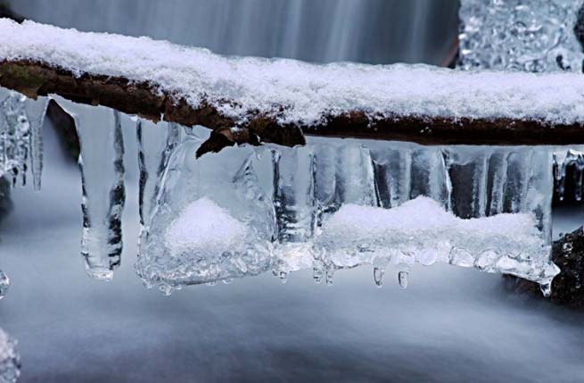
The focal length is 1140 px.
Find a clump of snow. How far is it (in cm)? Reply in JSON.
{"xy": [436, 239], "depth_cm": 128.9}
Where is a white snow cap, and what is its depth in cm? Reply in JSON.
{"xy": [204, 228], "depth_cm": 128.2}
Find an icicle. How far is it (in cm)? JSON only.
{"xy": [100, 187], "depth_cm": 134.4}
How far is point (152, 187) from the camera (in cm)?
135.8
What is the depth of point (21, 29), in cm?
114.6
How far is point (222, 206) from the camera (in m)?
1.323
